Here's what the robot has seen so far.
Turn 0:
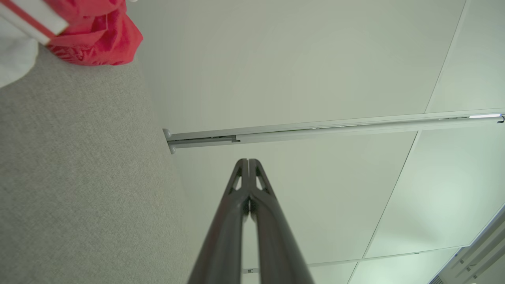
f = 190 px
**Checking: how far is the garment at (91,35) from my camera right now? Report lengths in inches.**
6.1 inches.

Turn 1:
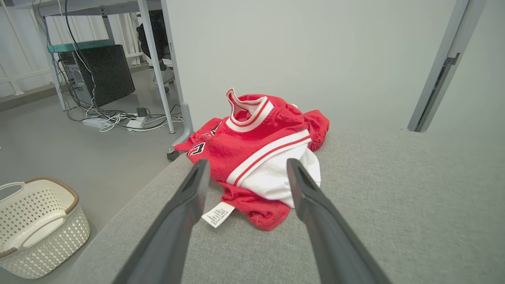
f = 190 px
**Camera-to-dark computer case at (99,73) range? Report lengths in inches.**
63.9 inches.

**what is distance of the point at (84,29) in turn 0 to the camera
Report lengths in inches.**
5.9 inches.

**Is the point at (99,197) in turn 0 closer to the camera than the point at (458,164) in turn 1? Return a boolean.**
True

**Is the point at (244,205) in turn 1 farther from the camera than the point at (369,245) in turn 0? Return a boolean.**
False

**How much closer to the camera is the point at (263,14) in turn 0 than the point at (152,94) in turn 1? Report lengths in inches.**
56.4 inches.

